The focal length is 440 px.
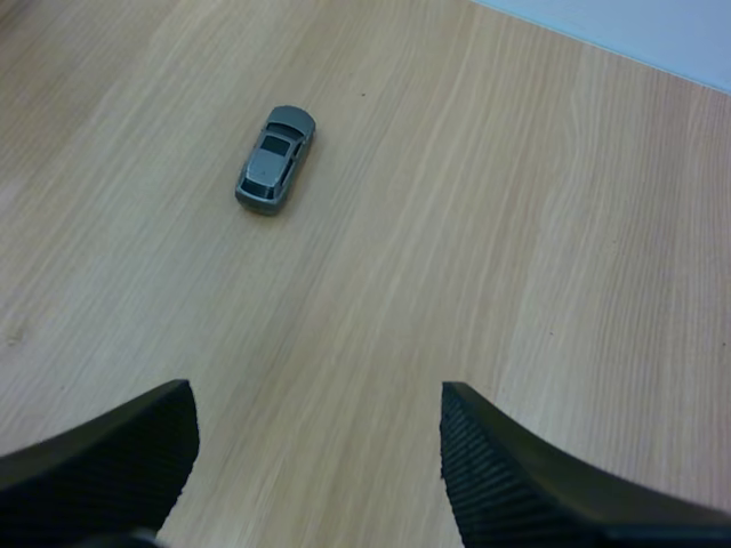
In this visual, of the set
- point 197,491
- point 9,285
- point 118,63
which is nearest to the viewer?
point 197,491

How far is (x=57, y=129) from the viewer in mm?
248

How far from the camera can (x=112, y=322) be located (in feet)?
0.701

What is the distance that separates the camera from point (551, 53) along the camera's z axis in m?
0.313

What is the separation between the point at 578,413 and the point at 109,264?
250 mm

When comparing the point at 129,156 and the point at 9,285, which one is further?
the point at 129,156

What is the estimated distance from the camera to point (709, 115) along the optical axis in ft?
1.011

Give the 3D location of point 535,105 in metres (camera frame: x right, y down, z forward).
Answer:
(0.111, -0.116, 0.294)

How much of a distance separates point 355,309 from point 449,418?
0.411ft

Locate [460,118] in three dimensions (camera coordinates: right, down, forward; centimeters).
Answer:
(5.9, -10.3, 28.3)

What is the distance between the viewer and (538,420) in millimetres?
219

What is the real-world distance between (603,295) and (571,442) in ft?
0.278

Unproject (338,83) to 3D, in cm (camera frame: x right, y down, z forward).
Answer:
(-1.9, -12.5, 28.2)

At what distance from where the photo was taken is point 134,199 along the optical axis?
23.8cm

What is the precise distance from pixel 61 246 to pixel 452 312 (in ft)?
0.673

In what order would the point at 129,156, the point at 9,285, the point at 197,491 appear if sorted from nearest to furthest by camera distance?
the point at 197,491, the point at 9,285, the point at 129,156

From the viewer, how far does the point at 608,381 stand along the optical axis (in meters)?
0.231

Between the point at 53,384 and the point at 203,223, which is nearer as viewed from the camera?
the point at 53,384

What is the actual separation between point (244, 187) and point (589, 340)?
201 millimetres

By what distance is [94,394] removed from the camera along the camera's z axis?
0.201 metres

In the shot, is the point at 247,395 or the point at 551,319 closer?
the point at 247,395

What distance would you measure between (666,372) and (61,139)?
0.357 meters

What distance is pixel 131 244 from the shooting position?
0.229 m
